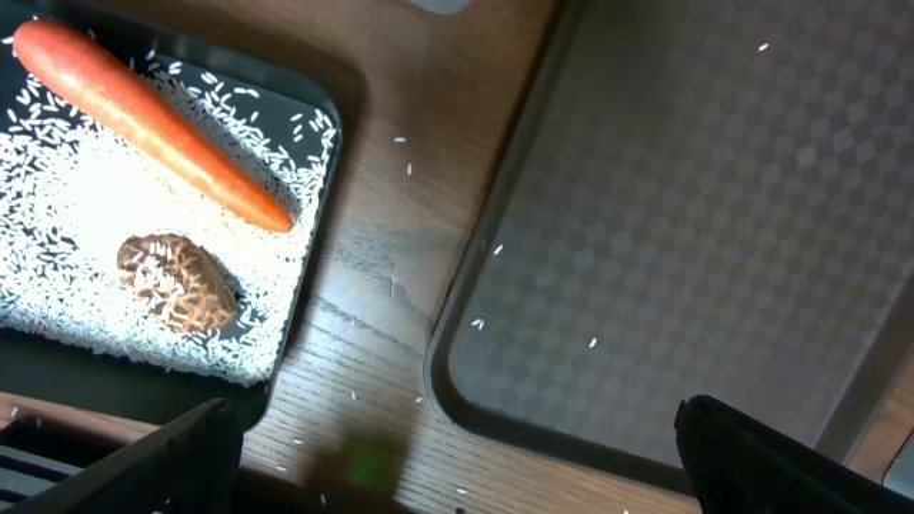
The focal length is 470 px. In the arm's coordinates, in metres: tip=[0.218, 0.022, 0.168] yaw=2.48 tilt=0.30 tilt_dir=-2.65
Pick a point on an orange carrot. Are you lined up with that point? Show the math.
Orange carrot: pixel (74, 66)
Spot straight below the gripper: (421, 260)
Error right in the picture ≈ -0.156 m
Error up in the picture ≈ 0.096 m
Picture right, in the arm's axes = (cos(yaw), sin(yaw)) = (cos(2.48), sin(2.48)) = (-0.789, 0.614)
Picture up, in the arm's axes = (-sin(yaw), cos(yaw)) = (-0.614, -0.789)
Move = error right · picture right + error up · picture up = -0.156 · (-0.789, 0.614) + 0.096 · (-0.614, -0.789) = (0.064, -0.172) m
New position = tip + move = (0.218, 0.022) + (0.064, -0.172) = (0.282, -0.150) m
Distance to move = √(0.064² + (-0.172)²) = 0.184 m
Lined up (within 0.02 m)? 0.184 ≥ 0.02, so no
